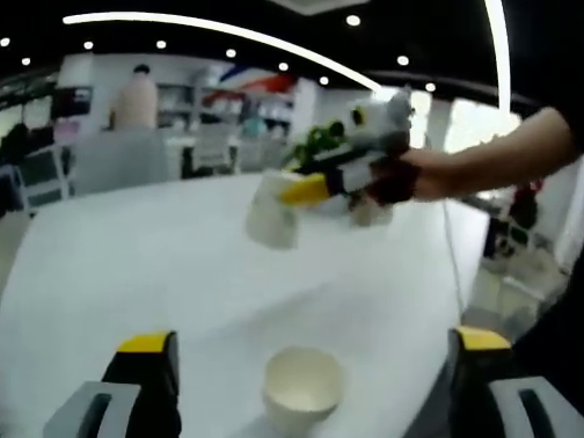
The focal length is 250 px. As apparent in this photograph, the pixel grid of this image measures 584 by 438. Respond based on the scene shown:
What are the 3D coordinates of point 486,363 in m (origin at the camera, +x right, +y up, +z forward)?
(0.069, -0.052, 0.056)

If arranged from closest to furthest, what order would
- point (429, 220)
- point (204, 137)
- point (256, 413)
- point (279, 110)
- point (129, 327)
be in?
point (256, 413) < point (129, 327) < point (429, 220) < point (204, 137) < point (279, 110)

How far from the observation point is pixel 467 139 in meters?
4.115

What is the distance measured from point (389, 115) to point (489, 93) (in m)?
5.220

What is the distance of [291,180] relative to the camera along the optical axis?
26.9 cm

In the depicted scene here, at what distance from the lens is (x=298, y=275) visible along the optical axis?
0.520m

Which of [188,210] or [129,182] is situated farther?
[129,182]

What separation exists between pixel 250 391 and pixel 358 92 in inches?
259.76

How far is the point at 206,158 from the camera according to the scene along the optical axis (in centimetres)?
280.0

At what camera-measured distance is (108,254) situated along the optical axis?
46.7 cm

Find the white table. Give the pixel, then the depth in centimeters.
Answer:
(131, 279), 40.8 centimeters

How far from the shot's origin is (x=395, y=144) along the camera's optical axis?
27.9 cm

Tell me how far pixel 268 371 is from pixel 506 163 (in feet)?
1.234

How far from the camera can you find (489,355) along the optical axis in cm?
6.0

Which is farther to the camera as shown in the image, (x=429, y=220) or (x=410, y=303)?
(x=429, y=220)

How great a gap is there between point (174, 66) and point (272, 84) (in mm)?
2505

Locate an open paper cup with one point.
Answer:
(303, 389)

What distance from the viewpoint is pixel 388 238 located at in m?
0.771

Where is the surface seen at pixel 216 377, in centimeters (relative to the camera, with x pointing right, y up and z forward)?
(-10.3, -20.5, 26.5)
